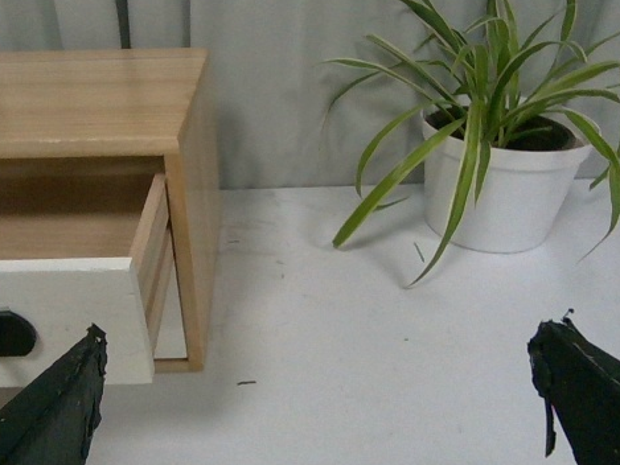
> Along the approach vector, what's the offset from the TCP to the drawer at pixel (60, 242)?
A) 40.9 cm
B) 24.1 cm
B) 24.1 cm
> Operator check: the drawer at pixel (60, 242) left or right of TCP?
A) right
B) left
B) left
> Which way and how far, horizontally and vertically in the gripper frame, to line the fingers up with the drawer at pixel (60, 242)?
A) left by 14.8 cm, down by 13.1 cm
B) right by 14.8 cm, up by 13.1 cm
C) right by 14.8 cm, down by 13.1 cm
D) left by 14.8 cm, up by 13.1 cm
A) left by 14.8 cm, down by 13.1 cm
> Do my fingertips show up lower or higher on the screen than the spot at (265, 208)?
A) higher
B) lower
B) lower
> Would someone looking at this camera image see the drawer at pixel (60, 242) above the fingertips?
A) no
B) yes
B) yes
